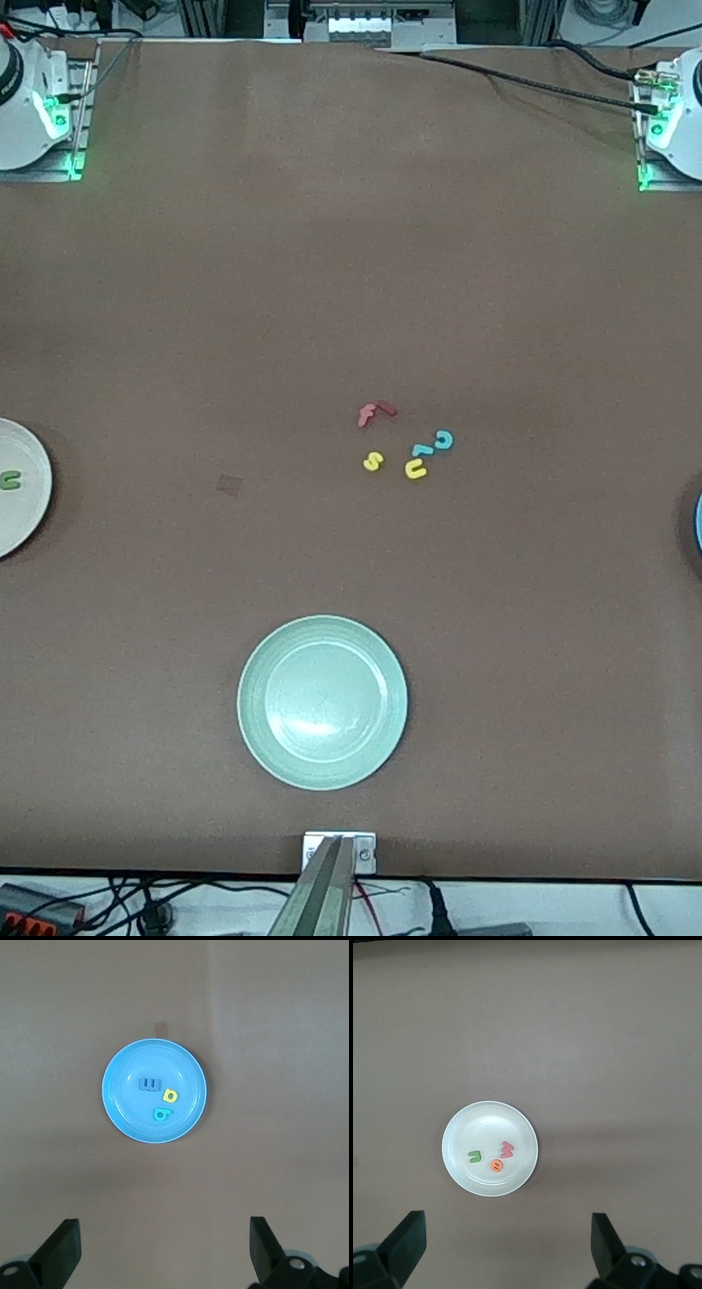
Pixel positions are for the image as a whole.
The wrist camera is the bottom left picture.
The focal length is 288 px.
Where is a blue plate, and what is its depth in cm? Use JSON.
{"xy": [123, 1115], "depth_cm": 56.1}
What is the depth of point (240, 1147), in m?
0.577
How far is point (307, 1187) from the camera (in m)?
0.587
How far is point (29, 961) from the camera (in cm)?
53.5
